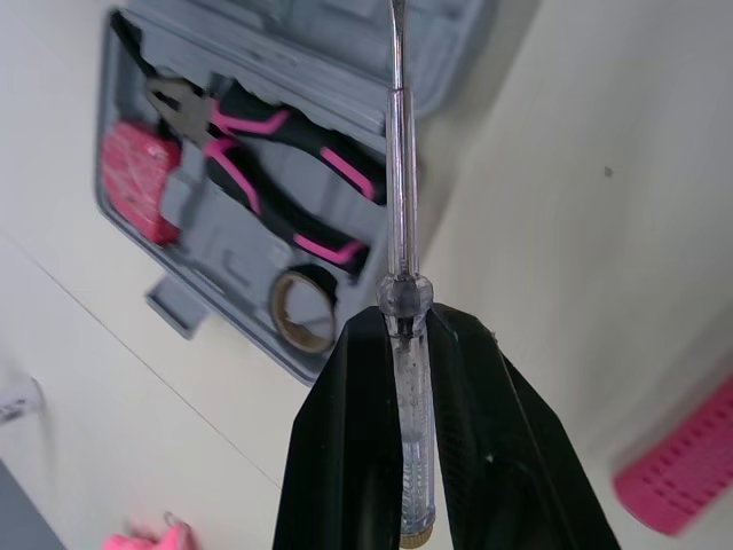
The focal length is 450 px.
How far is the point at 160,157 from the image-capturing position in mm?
227

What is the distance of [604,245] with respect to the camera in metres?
0.146

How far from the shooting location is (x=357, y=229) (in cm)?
18.9

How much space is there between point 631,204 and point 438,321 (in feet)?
0.302

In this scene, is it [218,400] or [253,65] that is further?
[218,400]

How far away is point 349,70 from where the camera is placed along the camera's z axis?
0.511 feet

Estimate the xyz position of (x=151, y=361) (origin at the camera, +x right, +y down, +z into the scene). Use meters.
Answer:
(-0.158, 0.062, 0.328)

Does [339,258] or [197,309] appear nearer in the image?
[339,258]

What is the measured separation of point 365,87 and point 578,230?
0.283ft

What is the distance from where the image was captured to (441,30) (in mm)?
134

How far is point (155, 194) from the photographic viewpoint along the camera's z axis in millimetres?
235

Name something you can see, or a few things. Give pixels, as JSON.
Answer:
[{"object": "clear-handled screwdriver", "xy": [401, 229]}]

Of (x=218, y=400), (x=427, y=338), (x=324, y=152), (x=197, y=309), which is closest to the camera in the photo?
(x=427, y=338)

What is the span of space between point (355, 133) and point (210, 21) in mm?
83

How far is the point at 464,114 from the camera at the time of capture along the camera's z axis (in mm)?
157

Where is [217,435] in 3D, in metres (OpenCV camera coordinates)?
(-0.102, 0.108, 0.304)

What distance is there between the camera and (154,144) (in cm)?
22.6

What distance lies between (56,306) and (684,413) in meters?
0.463
